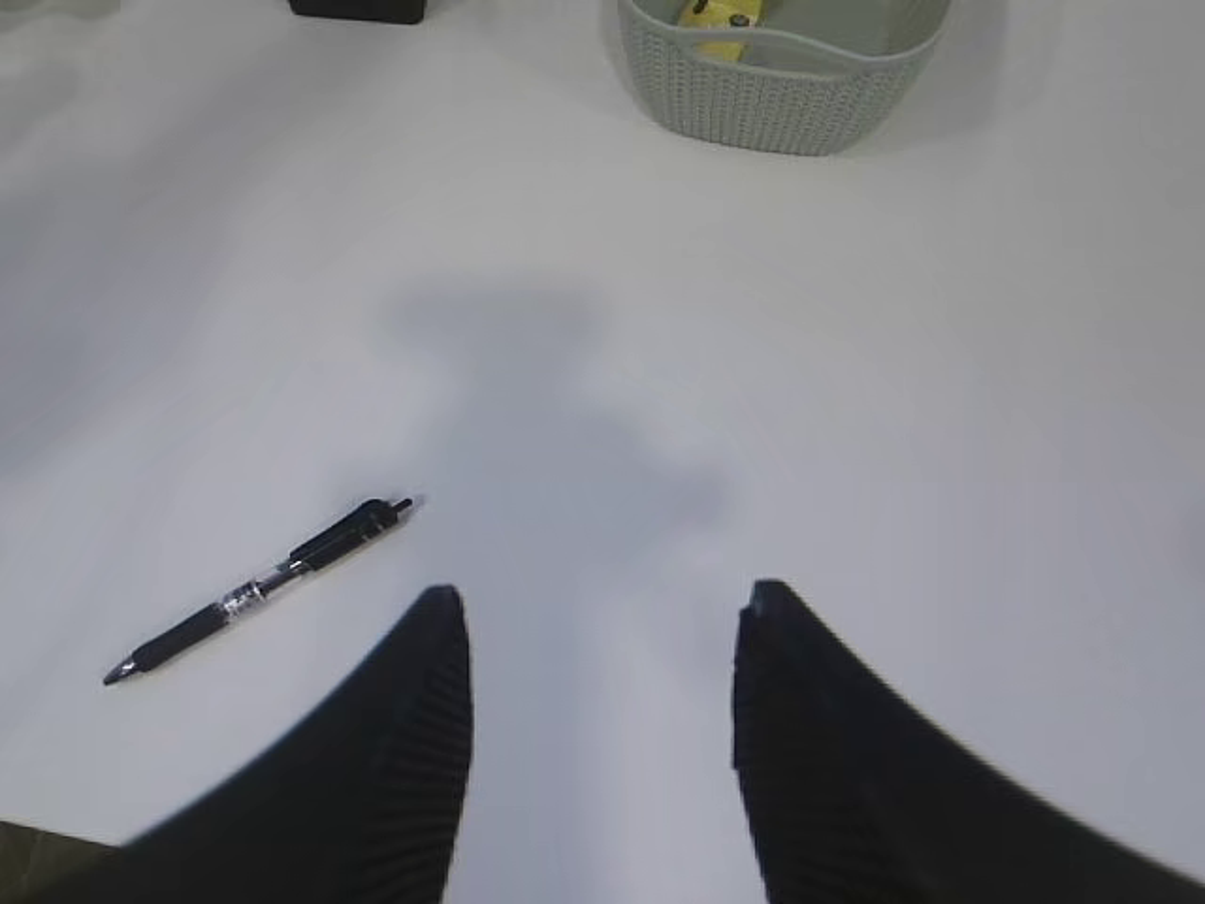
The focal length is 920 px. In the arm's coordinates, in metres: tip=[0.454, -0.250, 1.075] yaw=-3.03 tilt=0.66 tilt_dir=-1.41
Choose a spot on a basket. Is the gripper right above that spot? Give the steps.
Basket: pixel (825, 66)
Going straight down, the gripper lands at: (612, 630)
Gap right in the picture: about 0.095 m
Gap up in the picture: about 0.238 m
Picture right, in the arm's axes = (cos(yaw), sin(yaw)) = (cos(-3.03), sin(-3.03)) = (-0.994, -0.111)
Picture up, in the arm's axes = (-sin(yaw), cos(yaw)) = (0.111, -0.994)
Move = gap right * picture right + gap up * picture up = 0.095 * (-0.994, -0.111) + 0.238 * (0.111, -0.994) = (-0.068, -0.247) m
Goal = tip + move = (0.454, -0.250) + (-0.068, -0.247) = (0.386, -0.497) m
Distance to move = sqrt((-0.068)^2 + (-0.247)^2) = 0.256 m
Lined up (within 0.02 m)? 0.256 >= 0.02, so no
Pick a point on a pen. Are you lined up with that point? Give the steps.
Pen: pixel (379, 516)
Going straight down, the gripper lands at: (612, 630)
Gap right in the picture: about -0.105 m
Gap up in the picture: about 0.051 m
Picture right, in the arm's axes = (cos(yaw), sin(yaw)) = (cos(-3.03), sin(-3.03)) = (-0.994, -0.111)
Picture up, in the arm's axes = (-sin(yaw), cos(yaw)) = (0.111, -0.994)
Move = gap right * picture right + gap up * picture up = -0.105 * (-0.994, -0.111) + 0.051 * (0.111, -0.994) = (0.110, -0.039) m
Goal = tip + move = (0.454, -0.250) + (0.110, -0.039) = (0.564, -0.289) m
Distance to move = sqrt(0.110^2 + (-0.039)^2) = 0.117 m
Lined up (within 0.02 m)? 0.117 >= 0.02, so no
